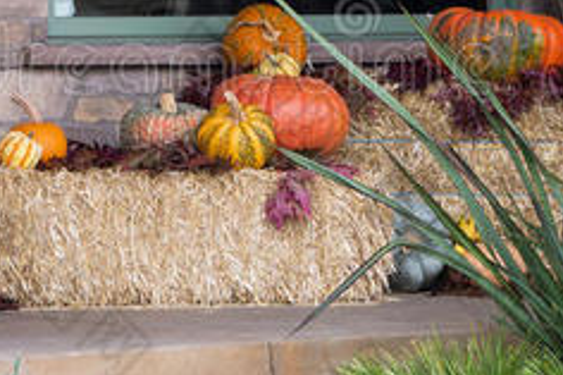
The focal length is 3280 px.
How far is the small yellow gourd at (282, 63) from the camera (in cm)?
1062.0
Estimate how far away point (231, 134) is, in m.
9.766
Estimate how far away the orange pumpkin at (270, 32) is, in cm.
1107.4
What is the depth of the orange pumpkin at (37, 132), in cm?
1005.1
